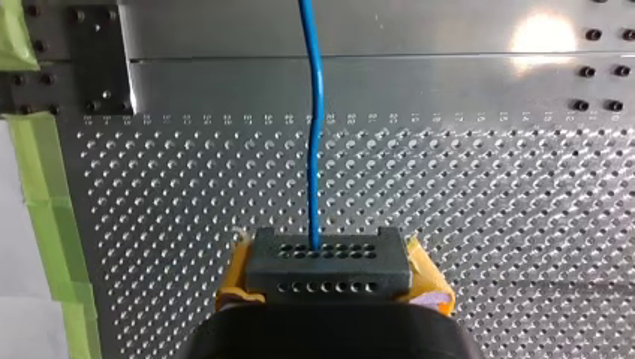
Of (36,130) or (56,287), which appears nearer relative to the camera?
(36,130)

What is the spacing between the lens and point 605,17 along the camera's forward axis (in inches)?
15.08

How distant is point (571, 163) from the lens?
1.408 ft

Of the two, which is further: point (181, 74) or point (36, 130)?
point (36, 130)

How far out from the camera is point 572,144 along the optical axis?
0.423 metres

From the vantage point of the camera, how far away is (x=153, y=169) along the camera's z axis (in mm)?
461

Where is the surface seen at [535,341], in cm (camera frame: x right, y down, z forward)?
(23.8, 16.6, 50.0)

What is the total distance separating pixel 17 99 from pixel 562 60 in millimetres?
514

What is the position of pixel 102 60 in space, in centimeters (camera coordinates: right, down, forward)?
(-20.3, -12.3, 42.4)

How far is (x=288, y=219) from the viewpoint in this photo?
469mm

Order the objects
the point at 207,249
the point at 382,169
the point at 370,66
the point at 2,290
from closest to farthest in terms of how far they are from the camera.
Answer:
the point at 370,66, the point at 382,169, the point at 207,249, the point at 2,290

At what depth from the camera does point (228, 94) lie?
0.429m

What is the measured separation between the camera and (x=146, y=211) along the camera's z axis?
1.567 ft

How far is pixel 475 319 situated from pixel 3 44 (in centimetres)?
54.9

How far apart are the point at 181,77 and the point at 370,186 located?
21.0 cm

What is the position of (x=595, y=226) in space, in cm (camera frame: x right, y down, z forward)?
(27.4, 3.4, 44.9)

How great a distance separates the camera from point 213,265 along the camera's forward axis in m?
0.495

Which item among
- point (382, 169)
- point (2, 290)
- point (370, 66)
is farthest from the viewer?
point (2, 290)

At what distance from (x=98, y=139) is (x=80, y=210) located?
0.274 ft

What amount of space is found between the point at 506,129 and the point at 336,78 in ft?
0.545

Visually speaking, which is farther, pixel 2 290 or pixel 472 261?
pixel 2 290

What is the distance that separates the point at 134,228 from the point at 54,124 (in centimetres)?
12.9

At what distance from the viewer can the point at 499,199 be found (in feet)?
1.463
